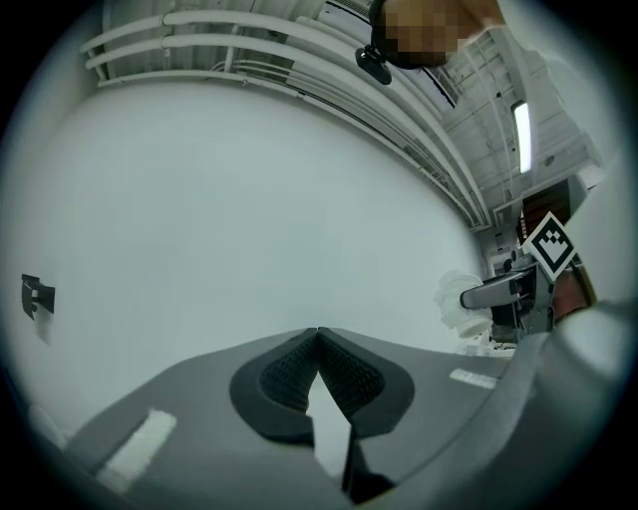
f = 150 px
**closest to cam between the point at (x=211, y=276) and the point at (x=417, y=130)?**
the point at (x=211, y=276)

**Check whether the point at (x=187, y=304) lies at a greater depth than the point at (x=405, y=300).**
no

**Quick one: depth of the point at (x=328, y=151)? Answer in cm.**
approximately 74.2 centimetres

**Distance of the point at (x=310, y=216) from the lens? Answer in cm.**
approximately 57.1 centimetres

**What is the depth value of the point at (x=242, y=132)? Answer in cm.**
approximately 53.4 centimetres

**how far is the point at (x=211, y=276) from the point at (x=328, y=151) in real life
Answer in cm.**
approximately 81.3 centimetres

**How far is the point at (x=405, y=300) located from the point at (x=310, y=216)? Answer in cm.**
approximately 64.0 centimetres

